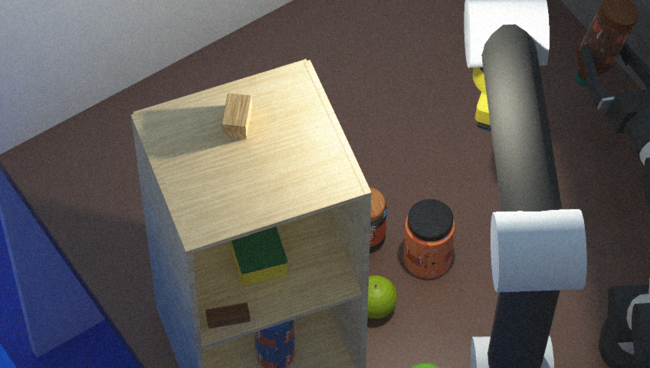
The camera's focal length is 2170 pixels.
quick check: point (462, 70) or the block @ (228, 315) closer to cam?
the block @ (228, 315)
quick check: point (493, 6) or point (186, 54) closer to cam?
point (493, 6)
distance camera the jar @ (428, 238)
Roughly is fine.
3.3 m
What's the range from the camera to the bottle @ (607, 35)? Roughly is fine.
3.4 m
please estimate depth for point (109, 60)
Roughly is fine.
3.5 m
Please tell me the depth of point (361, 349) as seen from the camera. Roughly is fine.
3.2 m
